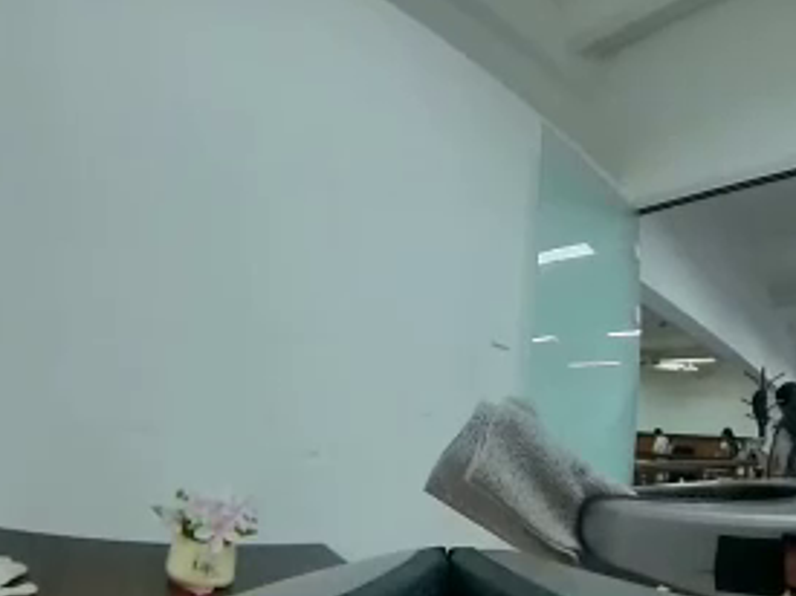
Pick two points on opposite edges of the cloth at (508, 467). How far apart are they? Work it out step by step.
True size ≈ 5.9 cm
Endpoints: (455, 435), (581, 513)
Size in the image = sqrt((581 - 455)^2 + (513 - 435)^2) = 148 px
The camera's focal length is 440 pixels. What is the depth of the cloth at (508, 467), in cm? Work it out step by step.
Depth = focal length * true size / size in the image = 440 * 5.9 / 148 = 17.5 cm
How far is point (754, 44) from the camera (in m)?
1.985
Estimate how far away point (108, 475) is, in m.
0.795
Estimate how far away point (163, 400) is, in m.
0.896
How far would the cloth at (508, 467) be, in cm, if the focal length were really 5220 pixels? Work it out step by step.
Depth = focal length * true size / size in the image = 5220 * 5.9 / 148 = 208.1 cm
